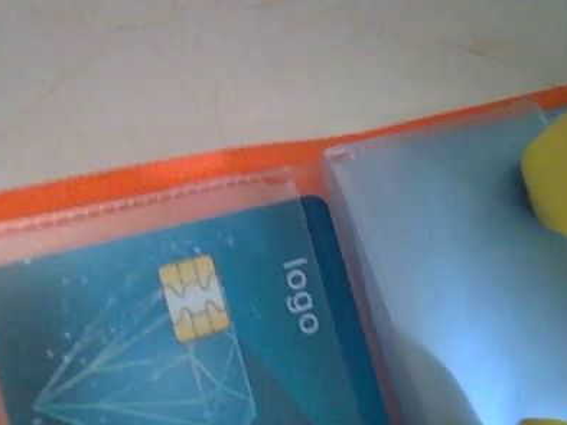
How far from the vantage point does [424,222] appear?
103mm

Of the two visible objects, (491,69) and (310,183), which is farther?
(491,69)

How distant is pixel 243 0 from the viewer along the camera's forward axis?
0.358 feet

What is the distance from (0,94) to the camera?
97 millimetres

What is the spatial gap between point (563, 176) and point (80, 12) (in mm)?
87

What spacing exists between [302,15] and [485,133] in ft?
0.135

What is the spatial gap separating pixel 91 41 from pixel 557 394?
0.348ft

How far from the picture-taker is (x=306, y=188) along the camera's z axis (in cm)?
9.8

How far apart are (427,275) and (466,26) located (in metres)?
0.053

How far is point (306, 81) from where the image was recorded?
0.110m

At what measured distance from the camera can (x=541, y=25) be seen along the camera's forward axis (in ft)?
0.405

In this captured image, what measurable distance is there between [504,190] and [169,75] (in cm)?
6.5

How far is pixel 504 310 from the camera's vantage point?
0.342 feet

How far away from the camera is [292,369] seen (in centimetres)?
8.8

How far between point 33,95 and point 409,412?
8.5 centimetres

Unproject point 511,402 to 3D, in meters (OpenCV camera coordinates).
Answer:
(0.040, 0.034, 0.102)

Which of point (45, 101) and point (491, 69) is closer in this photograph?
point (45, 101)

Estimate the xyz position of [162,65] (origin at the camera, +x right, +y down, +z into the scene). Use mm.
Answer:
(-22, -27, 104)

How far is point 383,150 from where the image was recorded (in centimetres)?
10.3

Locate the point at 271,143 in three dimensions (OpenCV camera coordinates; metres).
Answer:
(-0.002, -0.013, 0.107)

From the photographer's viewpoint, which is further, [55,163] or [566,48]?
[566,48]
